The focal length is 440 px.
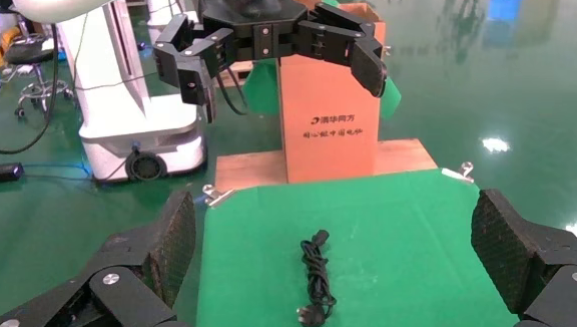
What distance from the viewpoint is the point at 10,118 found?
121.21 inches

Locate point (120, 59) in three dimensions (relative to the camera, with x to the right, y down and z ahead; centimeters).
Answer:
(-75.0, -46.3, 201.1)

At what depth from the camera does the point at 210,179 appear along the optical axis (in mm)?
2248

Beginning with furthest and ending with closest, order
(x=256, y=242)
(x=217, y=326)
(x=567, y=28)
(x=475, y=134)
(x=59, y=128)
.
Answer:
(x=567, y=28)
(x=59, y=128)
(x=475, y=134)
(x=256, y=242)
(x=217, y=326)

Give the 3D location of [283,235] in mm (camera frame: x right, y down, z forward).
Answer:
(-8, 142, 862)

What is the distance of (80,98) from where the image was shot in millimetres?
2088

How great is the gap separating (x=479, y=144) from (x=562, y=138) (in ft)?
1.429

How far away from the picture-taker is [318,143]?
1859 millimetres

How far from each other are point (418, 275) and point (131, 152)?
1.800m

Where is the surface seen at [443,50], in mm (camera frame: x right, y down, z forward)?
(1157, -840, 3244)

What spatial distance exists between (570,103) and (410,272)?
229.3cm

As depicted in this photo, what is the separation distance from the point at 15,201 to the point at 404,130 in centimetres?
203.1

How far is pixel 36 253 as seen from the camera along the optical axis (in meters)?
1.908

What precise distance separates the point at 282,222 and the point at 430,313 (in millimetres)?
344

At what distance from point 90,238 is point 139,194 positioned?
346 mm

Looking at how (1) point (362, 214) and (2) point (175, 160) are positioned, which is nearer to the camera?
(1) point (362, 214)

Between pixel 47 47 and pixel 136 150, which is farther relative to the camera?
pixel 47 47

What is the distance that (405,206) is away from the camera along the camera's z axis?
35.94 inches

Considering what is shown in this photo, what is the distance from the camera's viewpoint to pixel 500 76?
2816 millimetres

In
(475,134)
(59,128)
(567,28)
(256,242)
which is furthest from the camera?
(567,28)

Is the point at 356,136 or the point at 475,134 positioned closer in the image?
the point at 356,136

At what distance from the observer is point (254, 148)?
2.417 m

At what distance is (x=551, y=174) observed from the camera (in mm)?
1956
